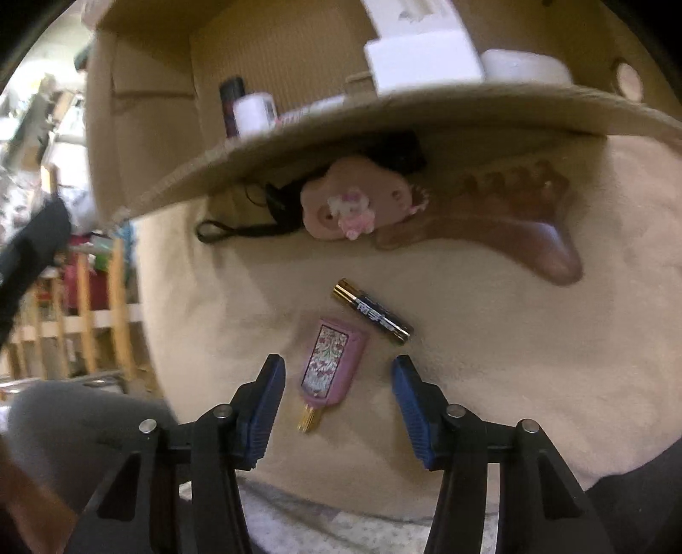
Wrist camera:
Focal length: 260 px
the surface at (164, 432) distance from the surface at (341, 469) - 10.7 centimetres
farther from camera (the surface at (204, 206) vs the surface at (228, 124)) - the surface at (204, 206)
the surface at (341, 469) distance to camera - 13.1 centimetres
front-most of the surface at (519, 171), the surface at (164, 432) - the surface at (164, 432)
